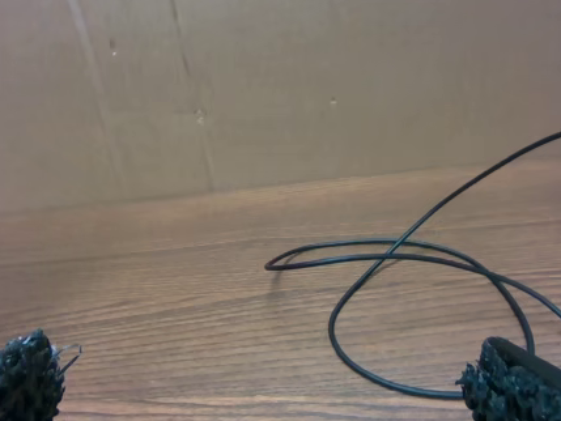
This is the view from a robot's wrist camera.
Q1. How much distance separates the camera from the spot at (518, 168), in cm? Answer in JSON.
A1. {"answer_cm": 56.5}

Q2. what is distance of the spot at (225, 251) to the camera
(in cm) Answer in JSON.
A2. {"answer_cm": 48.7}

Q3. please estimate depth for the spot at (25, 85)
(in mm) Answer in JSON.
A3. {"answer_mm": 603}

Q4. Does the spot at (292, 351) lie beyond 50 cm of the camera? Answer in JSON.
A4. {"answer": false}

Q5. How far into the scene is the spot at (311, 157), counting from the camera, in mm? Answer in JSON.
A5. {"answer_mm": 614}

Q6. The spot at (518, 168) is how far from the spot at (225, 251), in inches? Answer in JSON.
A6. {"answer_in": 15.8}

